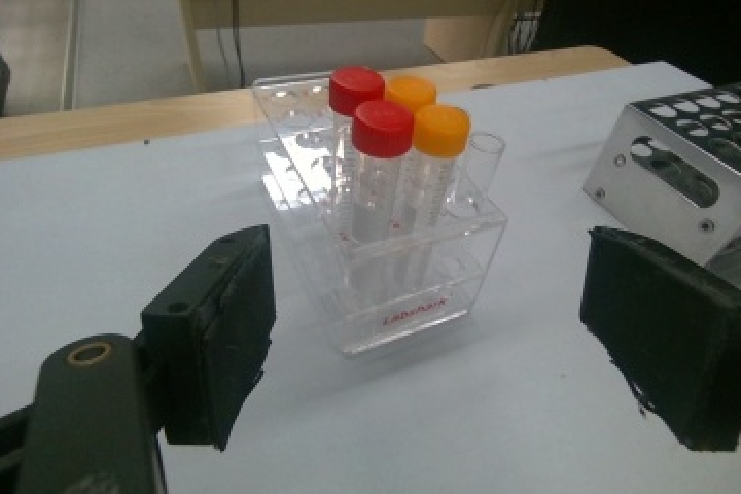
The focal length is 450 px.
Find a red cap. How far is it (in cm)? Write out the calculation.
Position in the image: (357, 85)
Edges: (330, 91), (383, 91)
Apparent span = 383 − 330 = 53 px
Physical span ≈ 2.0 cm
Distance from the camera = focal length × physical span ÷ apparent span = 450 × 2.0 ÷ 53 = 17.0 cm
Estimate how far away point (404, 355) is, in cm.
23.1
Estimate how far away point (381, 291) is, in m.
0.20
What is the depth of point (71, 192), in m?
0.29
